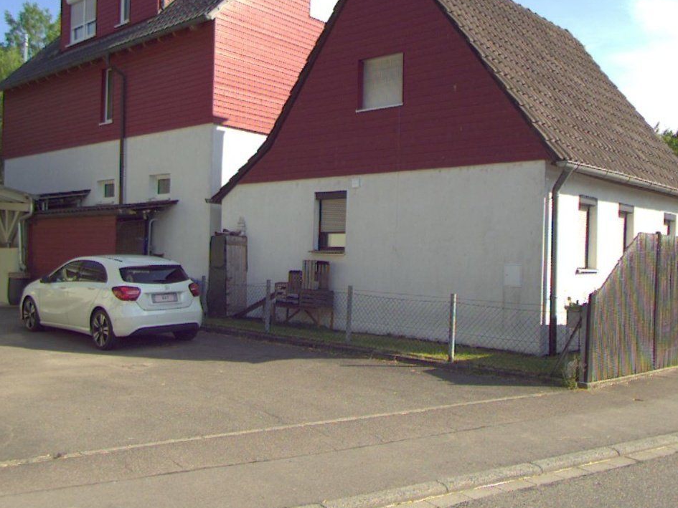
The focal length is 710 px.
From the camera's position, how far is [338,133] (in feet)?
42.2

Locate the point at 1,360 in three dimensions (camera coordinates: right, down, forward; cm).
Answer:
(-531, 161, 1073)

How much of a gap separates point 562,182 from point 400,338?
354cm

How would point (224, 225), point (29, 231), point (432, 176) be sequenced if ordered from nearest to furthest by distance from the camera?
point (432, 176)
point (224, 225)
point (29, 231)

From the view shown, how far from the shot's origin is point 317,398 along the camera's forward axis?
8.33 m

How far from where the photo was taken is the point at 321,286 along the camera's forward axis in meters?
13.1

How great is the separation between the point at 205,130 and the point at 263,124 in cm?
170

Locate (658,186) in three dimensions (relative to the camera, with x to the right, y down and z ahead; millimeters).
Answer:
(5926, -1204, 13613)

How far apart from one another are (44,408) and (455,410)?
4.49 metres

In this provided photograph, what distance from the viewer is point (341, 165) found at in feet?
42.4

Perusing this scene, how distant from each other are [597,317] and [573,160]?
9.93 feet

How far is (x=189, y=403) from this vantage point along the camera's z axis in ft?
26.1

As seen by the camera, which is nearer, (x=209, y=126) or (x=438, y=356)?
(x=438, y=356)

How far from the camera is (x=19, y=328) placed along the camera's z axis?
515 inches

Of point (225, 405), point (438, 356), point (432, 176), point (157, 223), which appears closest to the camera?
point (225, 405)

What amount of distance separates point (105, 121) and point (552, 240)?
12826 millimetres

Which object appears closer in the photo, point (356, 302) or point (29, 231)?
point (356, 302)

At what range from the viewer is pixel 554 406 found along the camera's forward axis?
8051 millimetres

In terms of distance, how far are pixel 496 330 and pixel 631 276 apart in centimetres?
217

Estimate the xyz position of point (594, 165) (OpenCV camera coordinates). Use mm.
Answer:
(4088, -1377, 11699)

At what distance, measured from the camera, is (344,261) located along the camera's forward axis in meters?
12.9

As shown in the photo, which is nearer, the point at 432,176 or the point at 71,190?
the point at 432,176

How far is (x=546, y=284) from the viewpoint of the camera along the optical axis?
10662 millimetres
